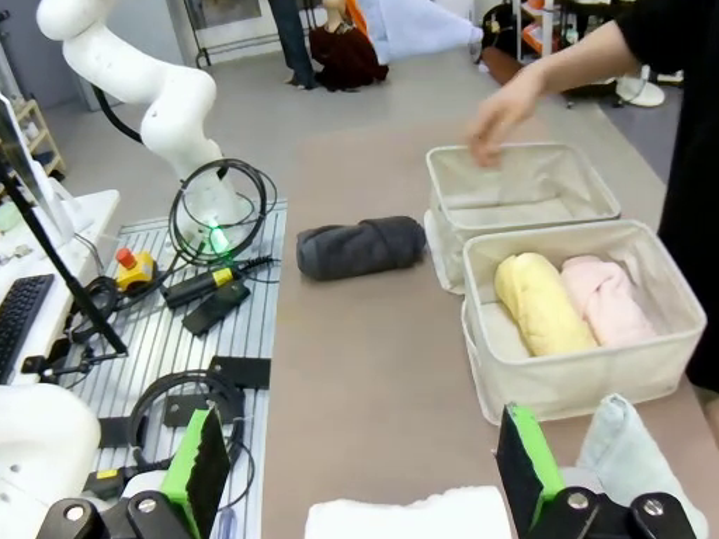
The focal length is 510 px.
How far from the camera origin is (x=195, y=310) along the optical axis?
3.346ft

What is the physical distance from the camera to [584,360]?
1.703ft

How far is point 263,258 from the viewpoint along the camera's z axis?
1.12m

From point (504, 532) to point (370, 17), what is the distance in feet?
2.59

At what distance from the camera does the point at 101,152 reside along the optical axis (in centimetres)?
332.1

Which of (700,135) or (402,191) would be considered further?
(402,191)

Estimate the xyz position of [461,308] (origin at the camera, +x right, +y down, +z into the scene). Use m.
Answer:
(0.156, 0.059, 0.768)

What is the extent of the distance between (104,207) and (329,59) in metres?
2.56

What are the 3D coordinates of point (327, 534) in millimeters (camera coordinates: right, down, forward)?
(-34, 278, 484)

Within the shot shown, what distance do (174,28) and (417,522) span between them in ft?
14.02

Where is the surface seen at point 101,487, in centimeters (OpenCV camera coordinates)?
(-43.1, 36.4, 72.0)

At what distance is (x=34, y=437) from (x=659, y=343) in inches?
26.43

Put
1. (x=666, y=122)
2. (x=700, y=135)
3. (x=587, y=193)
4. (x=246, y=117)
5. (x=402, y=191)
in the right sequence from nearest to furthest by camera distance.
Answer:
1. (x=700, y=135)
2. (x=587, y=193)
3. (x=402, y=191)
4. (x=666, y=122)
5. (x=246, y=117)

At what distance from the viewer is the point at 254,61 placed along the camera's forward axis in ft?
14.20

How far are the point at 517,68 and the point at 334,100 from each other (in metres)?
1.35

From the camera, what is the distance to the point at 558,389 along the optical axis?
1.822ft

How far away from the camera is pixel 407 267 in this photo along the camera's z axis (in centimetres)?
84.8

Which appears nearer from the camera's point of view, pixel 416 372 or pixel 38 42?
pixel 416 372

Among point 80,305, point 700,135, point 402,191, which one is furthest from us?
point 402,191

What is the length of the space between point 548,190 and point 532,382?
18.83 inches

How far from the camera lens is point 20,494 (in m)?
0.36

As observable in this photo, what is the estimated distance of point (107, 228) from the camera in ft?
4.22

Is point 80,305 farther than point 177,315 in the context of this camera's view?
No
